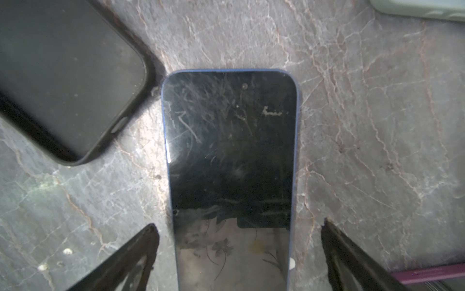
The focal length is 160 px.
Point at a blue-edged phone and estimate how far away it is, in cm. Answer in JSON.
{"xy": [230, 112], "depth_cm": 8.7}
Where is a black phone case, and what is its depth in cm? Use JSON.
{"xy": [60, 144], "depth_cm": 9.5}
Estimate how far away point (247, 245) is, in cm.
10.2
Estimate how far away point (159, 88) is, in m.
0.09
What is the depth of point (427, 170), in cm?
10.6
